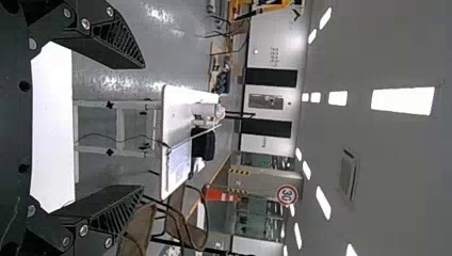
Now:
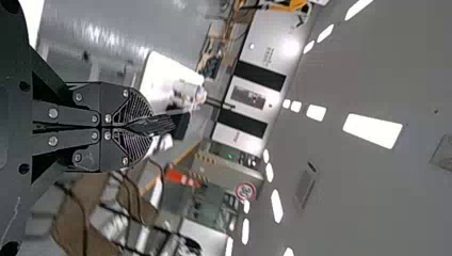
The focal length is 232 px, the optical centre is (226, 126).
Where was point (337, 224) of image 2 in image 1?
[393, 207]
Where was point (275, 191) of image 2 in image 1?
[318, 188]
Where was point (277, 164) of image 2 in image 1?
[312, 160]
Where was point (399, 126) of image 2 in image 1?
[431, 89]
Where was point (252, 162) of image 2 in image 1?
[286, 164]
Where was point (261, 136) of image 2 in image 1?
[289, 135]
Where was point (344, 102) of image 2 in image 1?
[365, 80]
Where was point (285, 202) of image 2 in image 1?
[330, 196]
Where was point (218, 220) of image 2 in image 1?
[267, 230]
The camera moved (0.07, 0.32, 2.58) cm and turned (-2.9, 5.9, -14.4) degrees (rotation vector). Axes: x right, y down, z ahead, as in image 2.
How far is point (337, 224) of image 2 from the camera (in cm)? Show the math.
Match in image 1: (393, 207)
Lens distortion: small
Without the rotation = (393, 207) rotated by (2.9, -5.9, 14.4) degrees = (335, 223)
Shift in x = 335 - 337 = -2 px, too small to triangulate
Depth ~ 274.7 cm
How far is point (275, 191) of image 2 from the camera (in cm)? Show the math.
Match in image 1: (318, 188)
Lens distortion: small
Without the rotation = (318, 188) rotated by (2.9, -5.9, 14.4) degrees = (275, 191)
Shift in x = 275 - 275 = 0 px, too small to triangulate
Depth ~ 590.9 cm
